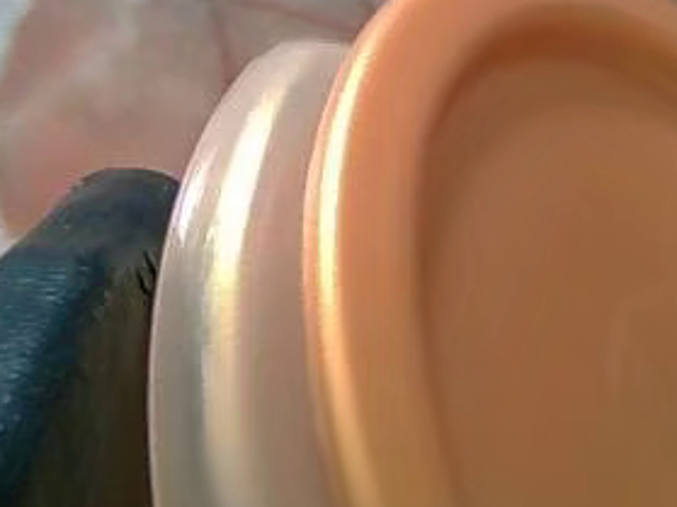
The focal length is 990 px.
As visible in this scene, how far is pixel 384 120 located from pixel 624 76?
0.06m

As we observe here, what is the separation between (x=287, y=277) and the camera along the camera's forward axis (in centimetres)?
8.3

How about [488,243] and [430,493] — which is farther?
[488,243]

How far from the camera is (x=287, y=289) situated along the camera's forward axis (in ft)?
0.27

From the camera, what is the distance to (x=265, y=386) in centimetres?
7.6

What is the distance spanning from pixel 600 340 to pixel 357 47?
0.151 ft

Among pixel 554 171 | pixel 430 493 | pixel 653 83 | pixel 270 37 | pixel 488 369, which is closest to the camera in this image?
pixel 430 493

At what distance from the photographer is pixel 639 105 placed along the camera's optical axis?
13.9 centimetres

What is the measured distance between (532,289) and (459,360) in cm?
1.9

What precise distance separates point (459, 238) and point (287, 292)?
0.084 feet

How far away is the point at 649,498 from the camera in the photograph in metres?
0.11

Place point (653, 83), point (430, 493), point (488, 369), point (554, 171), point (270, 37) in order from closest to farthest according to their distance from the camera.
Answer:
point (430, 493), point (488, 369), point (554, 171), point (653, 83), point (270, 37)

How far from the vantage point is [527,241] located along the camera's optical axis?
0.11m

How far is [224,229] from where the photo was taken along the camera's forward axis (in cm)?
8.5

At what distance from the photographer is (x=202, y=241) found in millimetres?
85

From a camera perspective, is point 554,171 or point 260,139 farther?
point 554,171

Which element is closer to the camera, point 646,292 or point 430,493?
point 430,493

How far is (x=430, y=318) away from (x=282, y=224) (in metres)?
0.02

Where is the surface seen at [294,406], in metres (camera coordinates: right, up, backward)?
(-0.003, -0.011, -0.076)

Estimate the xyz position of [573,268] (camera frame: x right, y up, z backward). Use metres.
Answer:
(0.028, -0.002, -0.116)

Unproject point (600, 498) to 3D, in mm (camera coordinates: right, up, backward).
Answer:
(27, -25, -102)

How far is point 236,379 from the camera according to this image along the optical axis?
3.00 inches

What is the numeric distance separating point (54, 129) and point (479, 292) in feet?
0.22
